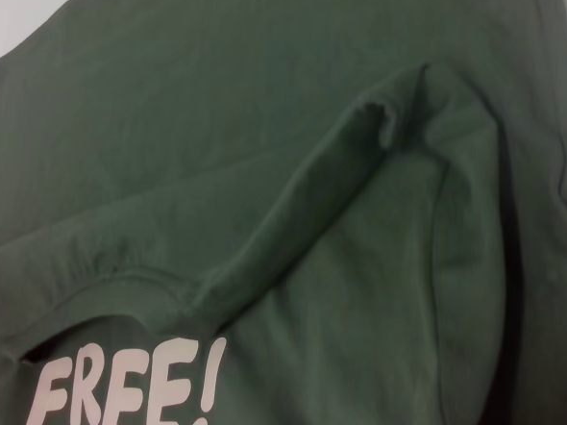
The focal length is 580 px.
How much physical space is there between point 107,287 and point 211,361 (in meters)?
0.11

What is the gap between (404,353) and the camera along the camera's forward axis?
0.22m

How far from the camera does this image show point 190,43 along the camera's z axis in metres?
0.38

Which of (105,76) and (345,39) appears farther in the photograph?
(105,76)

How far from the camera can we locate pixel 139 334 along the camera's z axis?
333 mm

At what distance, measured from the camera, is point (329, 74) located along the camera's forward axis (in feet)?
0.97

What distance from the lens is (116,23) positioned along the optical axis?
0.46 m

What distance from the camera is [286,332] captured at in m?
0.26

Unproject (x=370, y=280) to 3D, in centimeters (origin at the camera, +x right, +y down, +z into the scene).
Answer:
(3.7, 2.8, 24.4)

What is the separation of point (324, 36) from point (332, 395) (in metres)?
0.18

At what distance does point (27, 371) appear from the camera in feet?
1.34

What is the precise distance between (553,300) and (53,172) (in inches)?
15.10

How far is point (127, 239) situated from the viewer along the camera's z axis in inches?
14.37

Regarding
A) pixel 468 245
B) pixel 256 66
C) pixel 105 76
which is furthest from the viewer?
pixel 105 76

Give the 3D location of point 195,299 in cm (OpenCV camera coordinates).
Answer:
(-4.6, 4.5, 30.3)

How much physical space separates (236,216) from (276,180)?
0.103 ft

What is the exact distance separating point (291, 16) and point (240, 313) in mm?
165

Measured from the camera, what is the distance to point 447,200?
0.763ft

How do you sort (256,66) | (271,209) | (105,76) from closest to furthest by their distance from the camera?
(271,209) → (256,66) → (105,76)

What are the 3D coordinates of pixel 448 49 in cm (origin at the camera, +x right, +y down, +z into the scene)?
(7.1, -7.0, 25.1)

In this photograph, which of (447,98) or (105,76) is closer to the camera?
(447,98)
